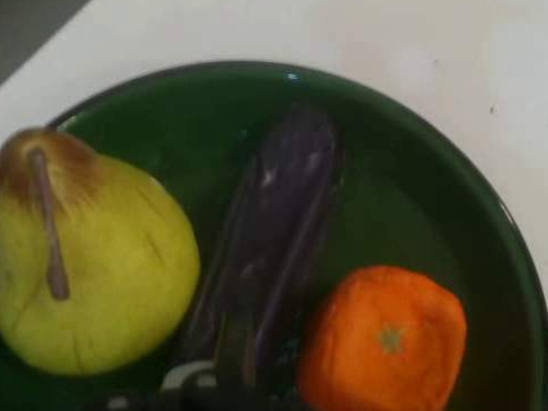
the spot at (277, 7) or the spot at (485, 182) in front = spot at (485, 182)
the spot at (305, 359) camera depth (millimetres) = 252
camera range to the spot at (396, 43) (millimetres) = 336
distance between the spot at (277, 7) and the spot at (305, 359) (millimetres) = 179
